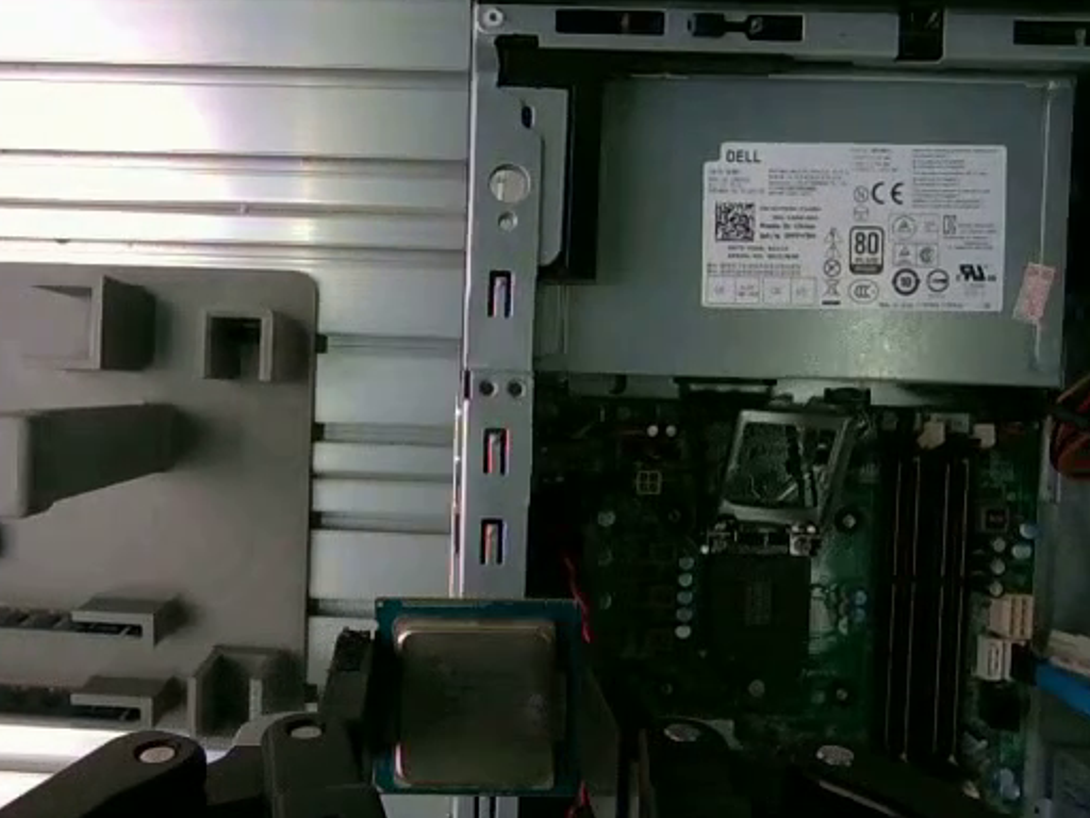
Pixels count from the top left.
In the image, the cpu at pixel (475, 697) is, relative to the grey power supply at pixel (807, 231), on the left.
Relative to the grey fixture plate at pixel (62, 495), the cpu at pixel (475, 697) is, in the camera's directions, 126 mm to the right, 25 mm down and 111 mm back.
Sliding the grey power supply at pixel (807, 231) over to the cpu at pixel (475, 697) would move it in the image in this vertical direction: down.
